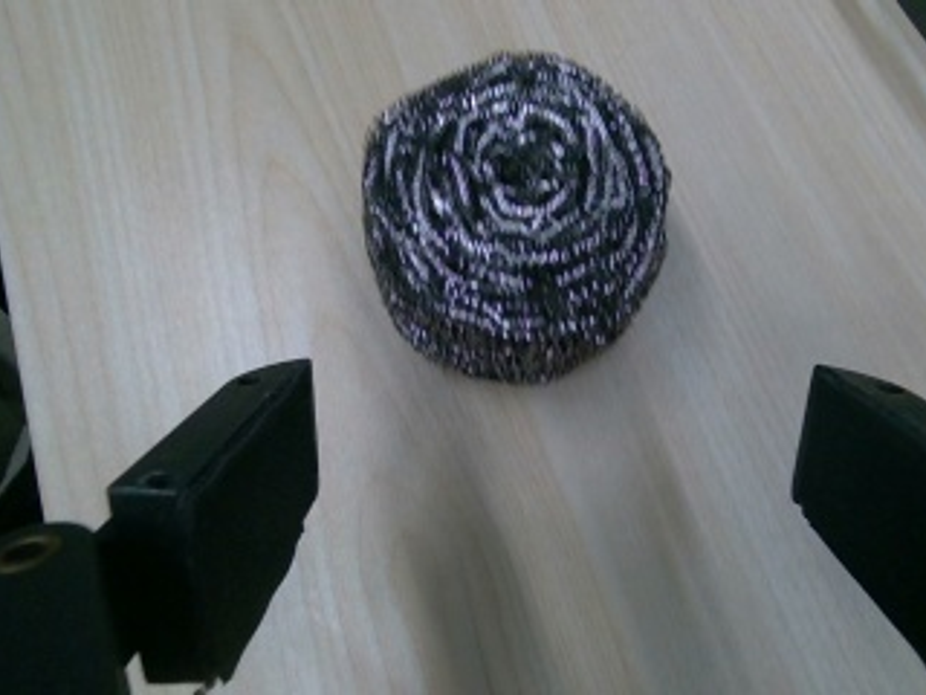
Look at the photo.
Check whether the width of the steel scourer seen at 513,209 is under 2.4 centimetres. nope
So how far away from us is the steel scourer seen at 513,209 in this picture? 10.7 centimetres from the camera.
